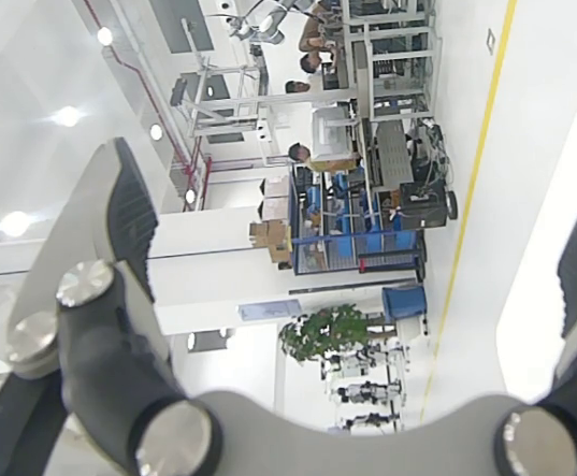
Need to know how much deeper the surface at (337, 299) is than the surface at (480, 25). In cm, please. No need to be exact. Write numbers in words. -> three hundred eighty-five centimetres
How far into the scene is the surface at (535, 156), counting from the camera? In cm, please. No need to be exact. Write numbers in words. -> two hundred sixteen centimetres
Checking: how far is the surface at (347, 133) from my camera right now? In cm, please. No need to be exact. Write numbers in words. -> four hundred fifty-three centimetres
